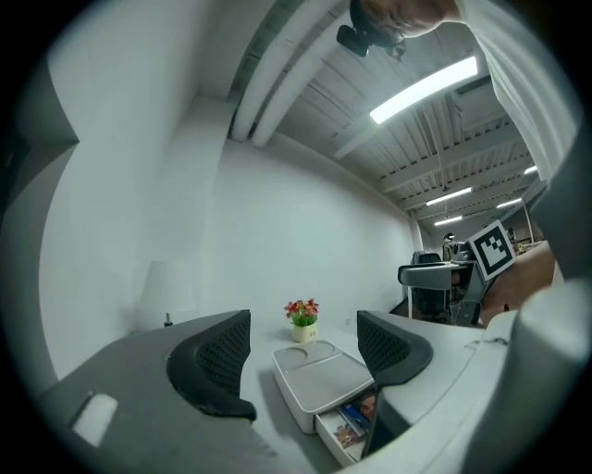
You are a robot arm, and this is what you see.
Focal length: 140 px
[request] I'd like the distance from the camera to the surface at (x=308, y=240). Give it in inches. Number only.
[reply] 56.2
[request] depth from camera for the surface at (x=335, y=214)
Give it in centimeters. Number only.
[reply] 174.7
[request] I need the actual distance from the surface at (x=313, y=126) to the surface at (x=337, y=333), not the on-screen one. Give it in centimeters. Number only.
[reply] 225.9
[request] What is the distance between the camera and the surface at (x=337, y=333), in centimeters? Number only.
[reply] 60.9
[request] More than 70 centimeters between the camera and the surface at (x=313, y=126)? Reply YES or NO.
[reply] YES.
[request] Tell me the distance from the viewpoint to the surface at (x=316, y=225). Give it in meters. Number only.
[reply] 1.532
